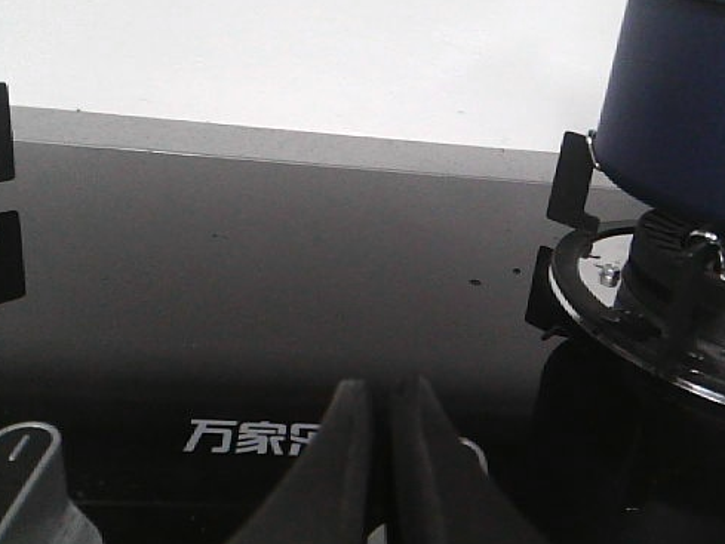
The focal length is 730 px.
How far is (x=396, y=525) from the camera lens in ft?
0.331

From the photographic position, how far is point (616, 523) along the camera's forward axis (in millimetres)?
220

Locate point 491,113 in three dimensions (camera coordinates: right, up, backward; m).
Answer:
(0.101, 0.124, -0.560)

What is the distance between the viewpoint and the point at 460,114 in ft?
1.835

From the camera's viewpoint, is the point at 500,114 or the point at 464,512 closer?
the point at 464,512

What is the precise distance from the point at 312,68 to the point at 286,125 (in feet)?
0.157

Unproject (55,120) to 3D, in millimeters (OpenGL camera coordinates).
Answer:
(-216, 107, -519)

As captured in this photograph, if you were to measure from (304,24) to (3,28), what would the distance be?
211 mm

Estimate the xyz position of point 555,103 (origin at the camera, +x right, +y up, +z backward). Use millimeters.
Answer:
(150, 131, -558)

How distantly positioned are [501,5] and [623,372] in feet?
1.087

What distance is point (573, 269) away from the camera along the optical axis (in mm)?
348

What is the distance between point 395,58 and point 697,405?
351 millimetres

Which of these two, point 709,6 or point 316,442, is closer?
point 316,442

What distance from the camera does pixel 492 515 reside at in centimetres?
7.8

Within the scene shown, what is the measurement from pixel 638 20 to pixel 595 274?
11.9cm

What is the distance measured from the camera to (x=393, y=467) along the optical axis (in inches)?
3.98

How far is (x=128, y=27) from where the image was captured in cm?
52.1

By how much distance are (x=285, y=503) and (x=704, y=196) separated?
23.0 centimetres

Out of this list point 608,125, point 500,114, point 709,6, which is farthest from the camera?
point 500,114

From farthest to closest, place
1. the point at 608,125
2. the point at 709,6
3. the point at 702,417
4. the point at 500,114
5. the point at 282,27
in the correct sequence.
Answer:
1. the point at 500,114
2. the point at 282,27
3. the point at 608,125
4. the point at 702,417
5. the point at 709,6

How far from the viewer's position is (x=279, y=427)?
244mm

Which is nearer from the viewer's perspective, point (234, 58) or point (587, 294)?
point (587, 294)

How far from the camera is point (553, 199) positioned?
0.397 m
